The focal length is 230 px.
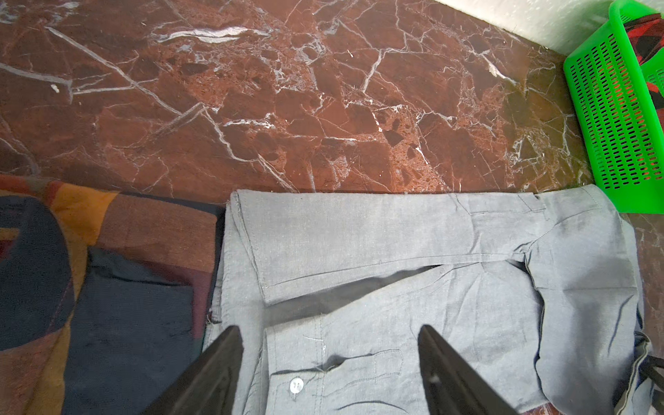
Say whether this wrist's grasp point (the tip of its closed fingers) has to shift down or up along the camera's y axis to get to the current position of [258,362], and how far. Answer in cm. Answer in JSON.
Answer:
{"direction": "down", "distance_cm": 8.4}

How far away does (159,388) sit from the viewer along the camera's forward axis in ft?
0.576

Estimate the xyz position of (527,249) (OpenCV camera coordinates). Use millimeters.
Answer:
(276, 57, 327)

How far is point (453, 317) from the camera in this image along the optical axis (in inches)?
11.25

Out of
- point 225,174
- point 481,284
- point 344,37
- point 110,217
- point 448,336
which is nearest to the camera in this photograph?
point 110,217

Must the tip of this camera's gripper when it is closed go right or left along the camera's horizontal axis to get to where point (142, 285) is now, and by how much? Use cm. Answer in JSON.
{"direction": "left", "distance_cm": 13.9}

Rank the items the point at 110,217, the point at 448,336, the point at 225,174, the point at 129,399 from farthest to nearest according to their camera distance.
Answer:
1. the point at 448,336
2. the point at 225,174
3. the point at 110,217
4. the point at 129,399

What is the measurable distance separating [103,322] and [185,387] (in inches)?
6.15

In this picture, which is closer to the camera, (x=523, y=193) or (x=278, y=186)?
(x=278, y=186)

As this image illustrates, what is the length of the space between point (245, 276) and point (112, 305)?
0.095m

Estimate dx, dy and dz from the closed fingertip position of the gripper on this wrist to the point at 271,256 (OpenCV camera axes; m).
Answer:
(-0.060, -0.003, 0.145)

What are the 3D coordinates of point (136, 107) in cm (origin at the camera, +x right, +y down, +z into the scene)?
(-19.8, -9.5, 23.7)

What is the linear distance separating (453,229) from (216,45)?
365mm

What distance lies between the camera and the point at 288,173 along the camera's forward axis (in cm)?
27.1

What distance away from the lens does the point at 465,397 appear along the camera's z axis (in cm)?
6.1

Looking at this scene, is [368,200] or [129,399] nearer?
[129,399]

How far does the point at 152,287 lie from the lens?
0.578ft

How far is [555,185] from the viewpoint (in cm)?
40.5

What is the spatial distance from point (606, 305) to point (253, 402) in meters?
0.462

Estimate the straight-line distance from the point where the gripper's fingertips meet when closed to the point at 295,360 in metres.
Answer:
0.143

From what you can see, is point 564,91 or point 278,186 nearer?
point 278,186

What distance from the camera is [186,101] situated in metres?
0.253

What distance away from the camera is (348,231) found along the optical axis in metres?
0.272

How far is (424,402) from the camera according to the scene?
256mm

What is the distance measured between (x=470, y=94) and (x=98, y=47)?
49.3cm

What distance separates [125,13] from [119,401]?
1.131 feet

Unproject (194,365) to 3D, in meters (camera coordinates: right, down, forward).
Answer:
(-0.042, 0.046, 0.072)
